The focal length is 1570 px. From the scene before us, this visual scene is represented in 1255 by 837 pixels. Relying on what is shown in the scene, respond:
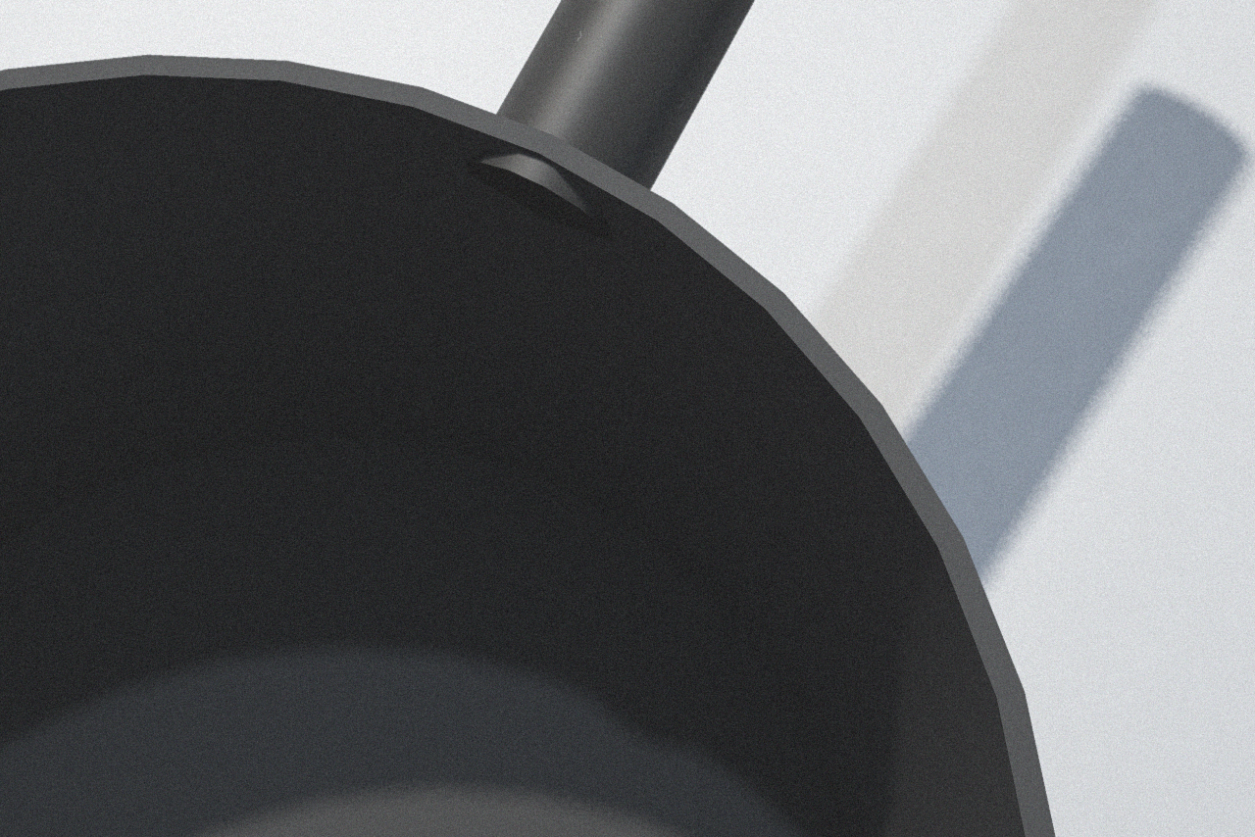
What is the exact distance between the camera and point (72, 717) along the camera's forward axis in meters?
0.28

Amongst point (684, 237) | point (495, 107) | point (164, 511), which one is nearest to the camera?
point (684, 237)

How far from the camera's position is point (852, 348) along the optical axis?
0.998 feet

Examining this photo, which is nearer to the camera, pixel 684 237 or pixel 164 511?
pixel 684 237

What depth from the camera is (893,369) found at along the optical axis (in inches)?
11.91

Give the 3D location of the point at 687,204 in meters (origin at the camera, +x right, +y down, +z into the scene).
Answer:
(0.012, -0.043, 0.317)

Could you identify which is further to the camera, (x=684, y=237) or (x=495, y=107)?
(x=495, y=107)

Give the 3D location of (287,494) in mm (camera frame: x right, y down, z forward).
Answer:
(-63, 14, 290)

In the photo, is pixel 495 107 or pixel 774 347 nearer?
pixel 774 347

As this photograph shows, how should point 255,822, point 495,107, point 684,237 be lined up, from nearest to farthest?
1. point 684,237
2. point 255,822
3. point 495,107

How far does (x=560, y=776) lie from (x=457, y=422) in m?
0.06

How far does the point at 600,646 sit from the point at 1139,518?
10.2cm

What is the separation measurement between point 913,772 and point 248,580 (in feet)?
0.44

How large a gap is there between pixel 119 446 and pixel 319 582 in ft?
0.14

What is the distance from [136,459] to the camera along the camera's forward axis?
0.943ft

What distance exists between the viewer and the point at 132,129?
0.667 feet

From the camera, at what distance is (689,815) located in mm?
266

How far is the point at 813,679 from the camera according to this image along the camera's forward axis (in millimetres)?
248

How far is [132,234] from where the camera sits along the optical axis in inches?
8.87

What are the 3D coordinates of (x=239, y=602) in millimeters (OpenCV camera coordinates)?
(-70, 33, 282)

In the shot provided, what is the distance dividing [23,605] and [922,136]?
0.20 metres

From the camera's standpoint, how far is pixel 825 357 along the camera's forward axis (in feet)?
0.58

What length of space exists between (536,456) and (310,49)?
113 mm
